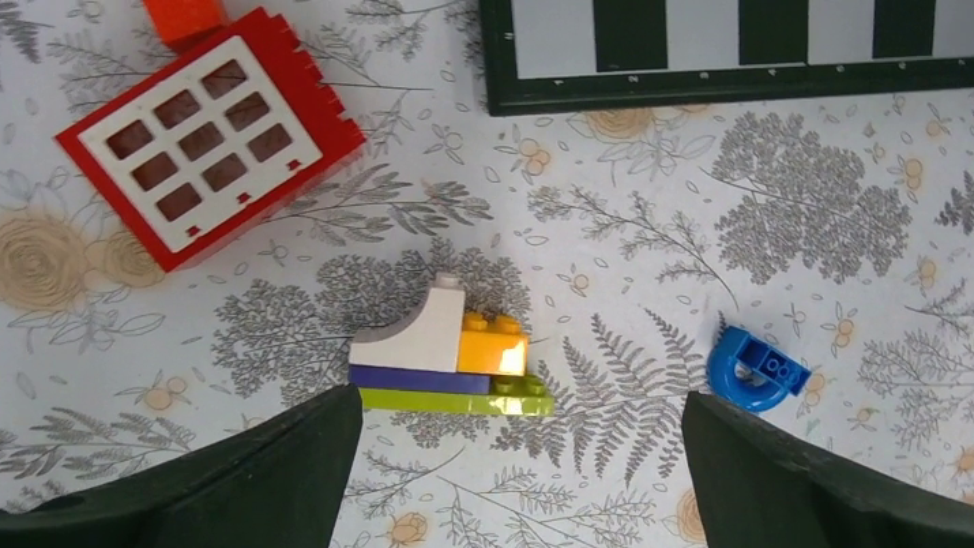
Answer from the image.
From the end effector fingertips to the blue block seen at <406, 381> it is 0.129m.
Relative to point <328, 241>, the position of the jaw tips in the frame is lower.
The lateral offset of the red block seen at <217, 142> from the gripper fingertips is 0.126m left.
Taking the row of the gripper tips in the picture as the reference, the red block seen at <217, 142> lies above it.
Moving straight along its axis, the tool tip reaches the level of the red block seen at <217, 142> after 0.132m.
